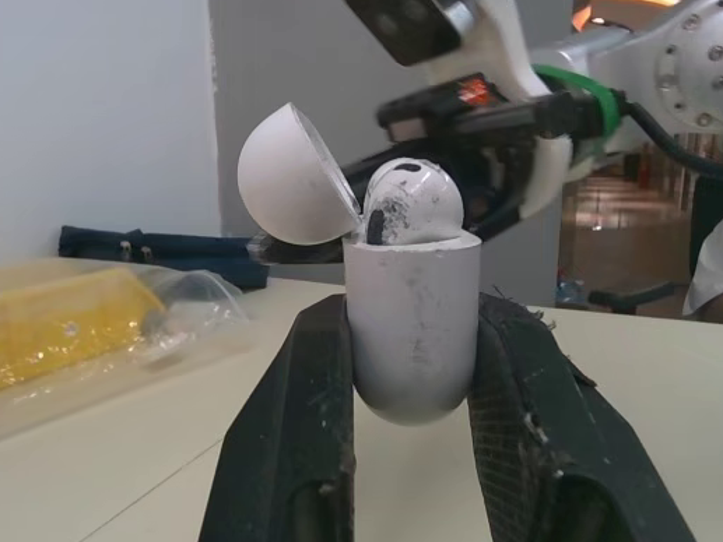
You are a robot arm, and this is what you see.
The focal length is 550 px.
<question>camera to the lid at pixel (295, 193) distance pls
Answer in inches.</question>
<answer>About 3.5 in.</answer>
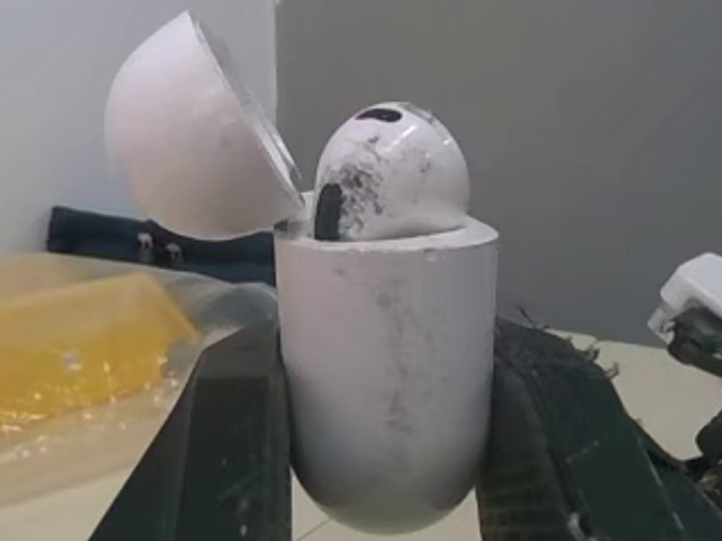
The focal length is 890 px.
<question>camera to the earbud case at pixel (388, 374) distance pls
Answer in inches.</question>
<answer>About 3.0 in.</answer>
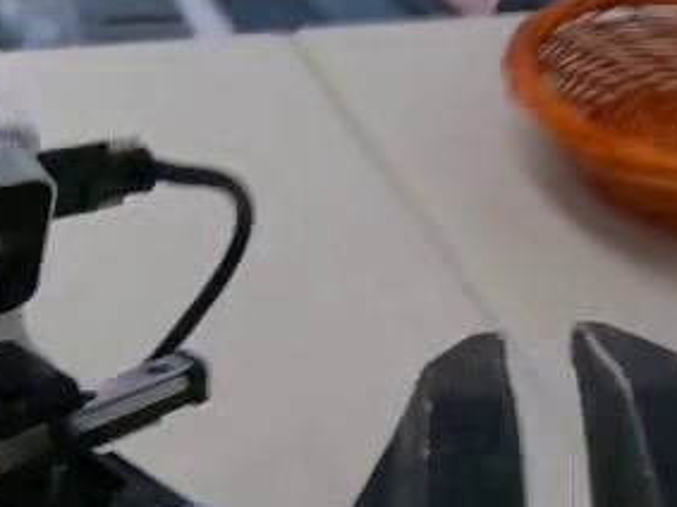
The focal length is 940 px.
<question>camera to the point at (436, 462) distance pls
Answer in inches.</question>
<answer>About 2.8 in.</answer>
